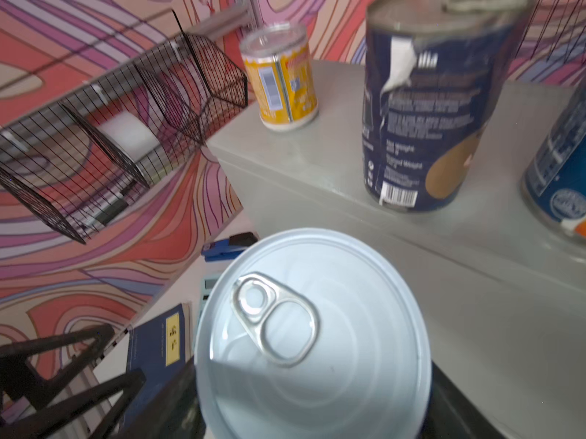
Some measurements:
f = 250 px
What's the actual width across the yellow can at (275,48), in inches? Just the number.
2.3
Which of the yellow can at (275,48) or the tall Progresso tin at (441,48) is the shorter distance from the camera?
tall Progresso tin
